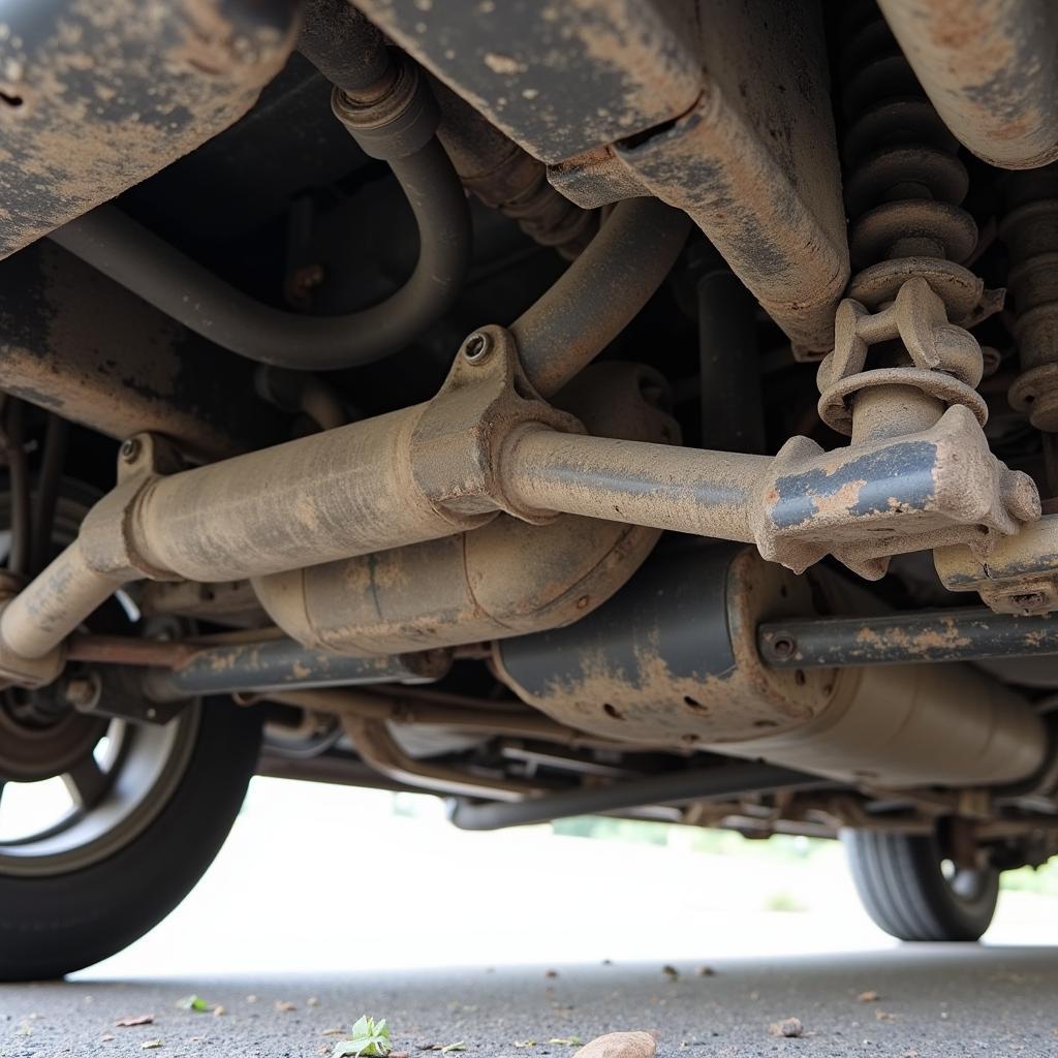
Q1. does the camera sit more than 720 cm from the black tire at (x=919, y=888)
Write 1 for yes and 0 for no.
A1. 0

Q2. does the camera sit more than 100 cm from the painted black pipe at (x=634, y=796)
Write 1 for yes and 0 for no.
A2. 1

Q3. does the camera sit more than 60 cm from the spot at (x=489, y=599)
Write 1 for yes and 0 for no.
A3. 1

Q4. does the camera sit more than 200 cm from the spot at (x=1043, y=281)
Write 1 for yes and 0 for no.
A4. 0

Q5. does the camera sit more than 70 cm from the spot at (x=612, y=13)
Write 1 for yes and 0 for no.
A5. 1

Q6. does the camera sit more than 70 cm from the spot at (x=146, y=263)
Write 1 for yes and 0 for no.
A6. 1

